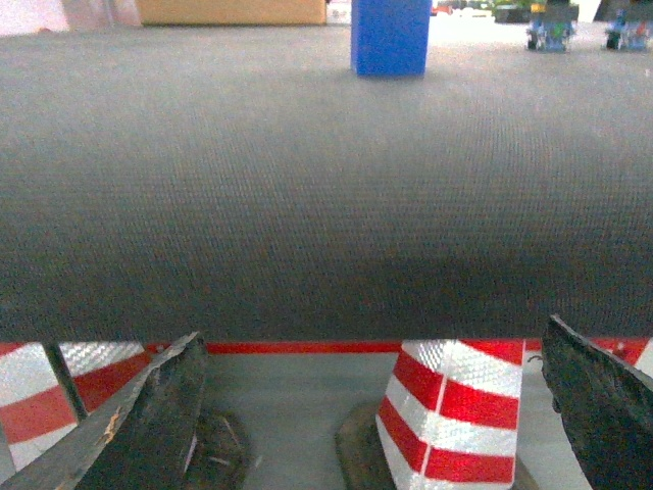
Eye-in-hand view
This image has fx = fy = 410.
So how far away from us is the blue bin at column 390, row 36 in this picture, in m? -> around 0.261 m
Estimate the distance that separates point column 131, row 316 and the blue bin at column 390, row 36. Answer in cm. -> around 22.5 cm
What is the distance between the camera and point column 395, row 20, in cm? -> around 25.6 cm
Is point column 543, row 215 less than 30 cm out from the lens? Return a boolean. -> true
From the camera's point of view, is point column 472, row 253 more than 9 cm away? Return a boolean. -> true
